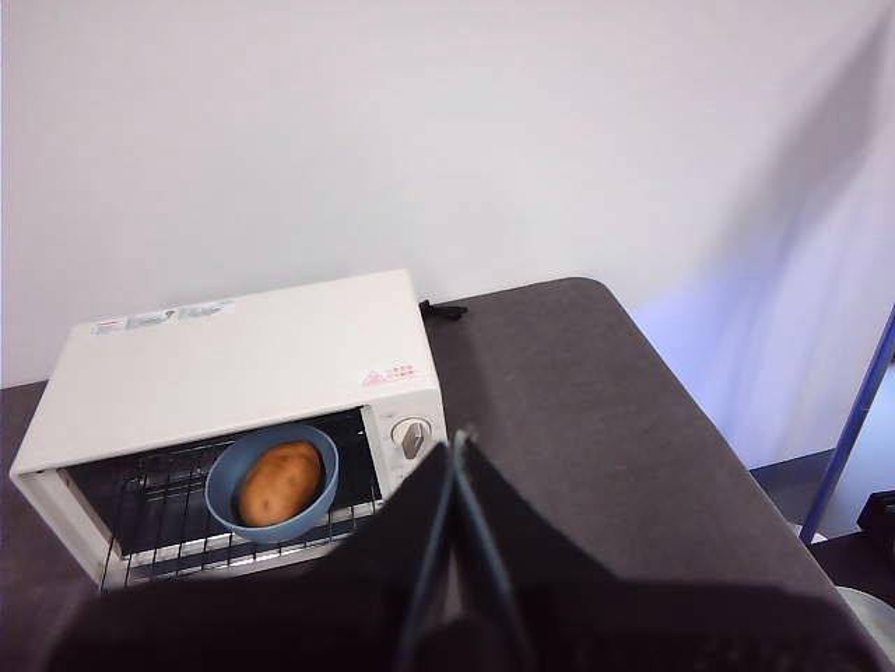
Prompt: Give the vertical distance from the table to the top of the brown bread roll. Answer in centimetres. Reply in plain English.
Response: The top of the brown bread roll is 14.4 cm above the table.

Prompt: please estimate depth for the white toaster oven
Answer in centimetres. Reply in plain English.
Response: From the lens, the white toaster oven is about 52.3 cm away.

